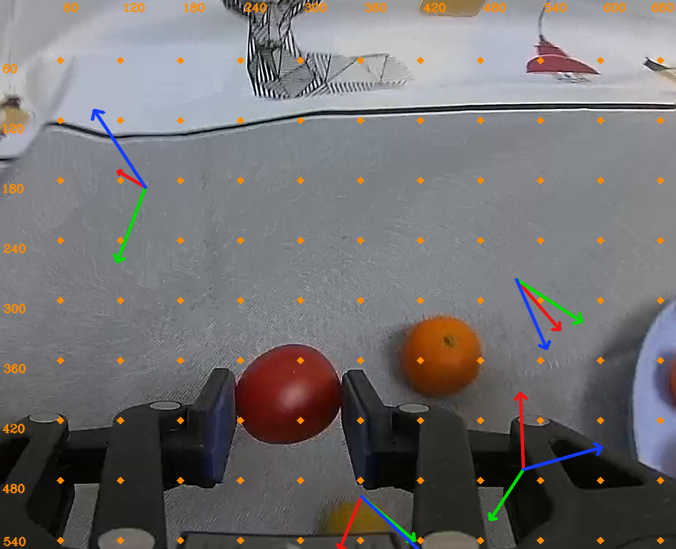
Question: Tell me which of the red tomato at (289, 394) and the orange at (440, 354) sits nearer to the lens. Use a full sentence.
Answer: Measured from the camera, the closer of the red tomato at (289, 394) and the orange at (440, 354) is the red tomato.

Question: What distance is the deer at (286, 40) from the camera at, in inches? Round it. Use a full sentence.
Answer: The deer at (286, 40) is at a depth of 16 inches.

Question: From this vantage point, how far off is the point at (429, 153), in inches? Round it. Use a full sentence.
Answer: The distance between the lens and the point at (429, 153) is 14 inches.

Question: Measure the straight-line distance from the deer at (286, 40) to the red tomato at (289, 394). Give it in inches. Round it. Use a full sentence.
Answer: The deer at (286, 40) and the red tomato at (289, 394) sit about 14 inches from each other.

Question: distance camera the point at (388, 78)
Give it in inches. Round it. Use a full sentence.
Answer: Seen from the camera, the point at (388, 78) lies at a depth of 16 inches.

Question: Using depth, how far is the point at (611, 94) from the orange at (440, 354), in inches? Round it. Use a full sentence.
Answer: The direct distance between the point at (611, 94) and the orange at (440, 354) works out to 13 inches.

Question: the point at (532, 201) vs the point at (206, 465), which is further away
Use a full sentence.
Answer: Of the point at (532, 201) and the point at (206, 465), the more remote from the camera is the point at (532, 201).

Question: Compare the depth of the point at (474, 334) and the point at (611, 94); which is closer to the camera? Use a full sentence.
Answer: When the point at (474, 334) and the point at (611, 94) are compared by distance to the camera, the closer is the point at (474, 334).

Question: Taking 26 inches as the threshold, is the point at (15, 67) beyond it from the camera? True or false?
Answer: False

